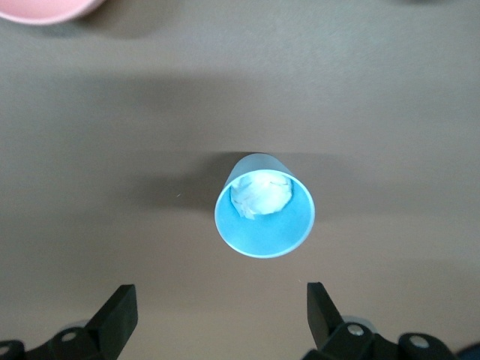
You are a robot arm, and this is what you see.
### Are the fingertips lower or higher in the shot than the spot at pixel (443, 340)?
In the shot, the fingertips appear higher than the spot at pixel (443, 340).

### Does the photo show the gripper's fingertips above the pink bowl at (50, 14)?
No.

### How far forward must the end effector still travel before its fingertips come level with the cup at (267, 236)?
8.9 cm from the fingertips.

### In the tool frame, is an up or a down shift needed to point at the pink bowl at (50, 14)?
It's up in the gripper's frame.

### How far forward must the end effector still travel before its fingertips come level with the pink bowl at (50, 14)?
7.9 cm from the fingertips.

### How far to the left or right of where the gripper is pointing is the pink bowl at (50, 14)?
It's 13.5 cm to the left.

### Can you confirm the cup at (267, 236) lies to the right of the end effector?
yes

